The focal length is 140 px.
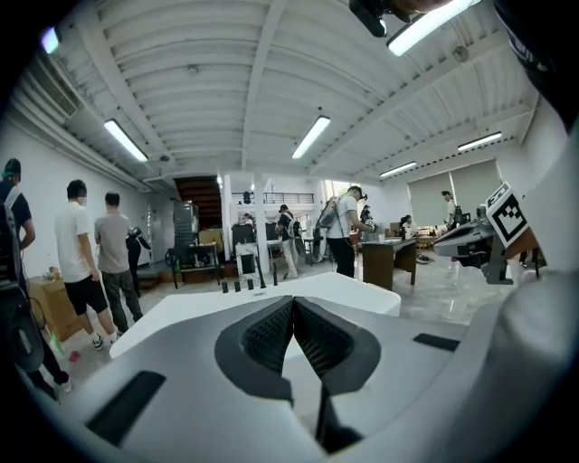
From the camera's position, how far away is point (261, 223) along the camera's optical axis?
125.76 inches

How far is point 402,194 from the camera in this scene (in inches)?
165.67

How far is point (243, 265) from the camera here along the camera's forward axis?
2705 mm

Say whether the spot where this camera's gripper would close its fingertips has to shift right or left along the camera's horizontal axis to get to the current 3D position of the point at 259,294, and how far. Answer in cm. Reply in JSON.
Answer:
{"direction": "left", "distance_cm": 23.0}

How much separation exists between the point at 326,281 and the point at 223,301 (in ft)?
2.49

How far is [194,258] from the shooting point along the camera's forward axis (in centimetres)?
271.8

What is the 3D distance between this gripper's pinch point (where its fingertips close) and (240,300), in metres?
0.86

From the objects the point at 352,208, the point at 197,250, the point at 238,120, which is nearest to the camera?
the point at 352,208

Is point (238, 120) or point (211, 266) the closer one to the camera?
point (238, 120)

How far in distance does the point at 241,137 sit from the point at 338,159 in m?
2.45

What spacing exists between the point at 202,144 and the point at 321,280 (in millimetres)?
2994

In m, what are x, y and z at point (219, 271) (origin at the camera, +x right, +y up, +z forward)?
(-1.621, -0.965, 2.827)

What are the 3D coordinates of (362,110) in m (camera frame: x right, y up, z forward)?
(1.106, 1.845, 1.587)

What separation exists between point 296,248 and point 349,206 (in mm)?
1593

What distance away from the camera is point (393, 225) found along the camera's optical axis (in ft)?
14.87

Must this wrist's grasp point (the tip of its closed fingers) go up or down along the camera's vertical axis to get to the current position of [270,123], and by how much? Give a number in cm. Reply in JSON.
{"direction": "up", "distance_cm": 178.5}

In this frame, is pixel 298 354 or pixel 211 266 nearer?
pixel 298 354

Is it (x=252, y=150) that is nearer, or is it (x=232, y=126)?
(x=232, y=126)

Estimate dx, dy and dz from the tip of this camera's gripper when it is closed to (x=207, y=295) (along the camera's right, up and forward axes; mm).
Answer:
(-614, -428, 741)

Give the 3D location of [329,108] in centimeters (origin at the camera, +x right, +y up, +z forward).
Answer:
(57.6, 180.7, 160.4)

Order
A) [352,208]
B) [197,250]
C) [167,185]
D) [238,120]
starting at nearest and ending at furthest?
[352,208]
[238,120]
[197,250]
[167,185]

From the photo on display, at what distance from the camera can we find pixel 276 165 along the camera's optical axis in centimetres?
333.2

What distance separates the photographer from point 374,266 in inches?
59.95

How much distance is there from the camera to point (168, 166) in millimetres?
2320

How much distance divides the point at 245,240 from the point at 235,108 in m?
2.58

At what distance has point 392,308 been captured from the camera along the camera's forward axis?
0.55 metres

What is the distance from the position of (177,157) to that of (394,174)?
666.4 centimetres
